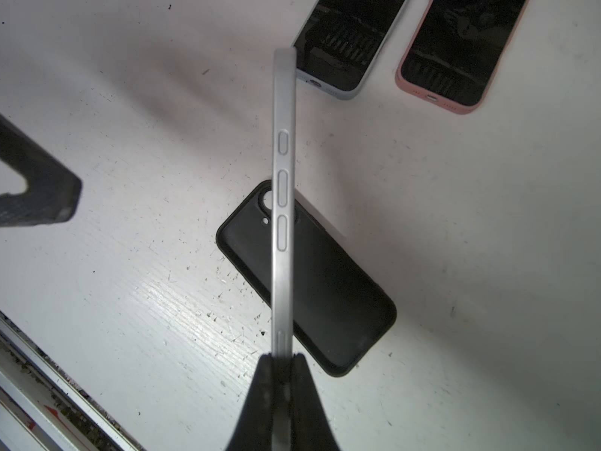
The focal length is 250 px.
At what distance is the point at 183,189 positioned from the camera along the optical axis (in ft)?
0.739

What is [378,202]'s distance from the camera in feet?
0.723

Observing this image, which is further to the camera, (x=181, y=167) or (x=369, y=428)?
(x=181, y=167)

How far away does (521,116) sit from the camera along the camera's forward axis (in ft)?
0.741

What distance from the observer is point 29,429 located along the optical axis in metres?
0.204

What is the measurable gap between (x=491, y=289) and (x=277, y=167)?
21.0 cm

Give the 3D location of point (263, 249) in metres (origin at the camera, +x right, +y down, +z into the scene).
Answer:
(-0.032, 0.019, 0.217)

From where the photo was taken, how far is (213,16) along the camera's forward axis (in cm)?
24.5

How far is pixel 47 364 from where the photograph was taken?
8.49 inches

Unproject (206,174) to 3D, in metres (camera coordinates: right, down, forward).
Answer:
(-0.087, -0.044, 0.226)

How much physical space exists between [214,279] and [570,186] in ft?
0.979

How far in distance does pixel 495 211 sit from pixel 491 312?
7.5 cm

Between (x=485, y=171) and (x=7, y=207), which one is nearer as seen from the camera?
(x=7, y=207)

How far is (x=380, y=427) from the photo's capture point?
0.200m

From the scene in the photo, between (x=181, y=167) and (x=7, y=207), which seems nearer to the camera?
(x=7, y=207)

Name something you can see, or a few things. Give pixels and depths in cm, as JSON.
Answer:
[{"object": "black case", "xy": [336, 312], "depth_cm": 20.9}]

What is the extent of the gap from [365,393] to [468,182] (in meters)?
0.180

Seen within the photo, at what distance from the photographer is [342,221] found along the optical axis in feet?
0.719
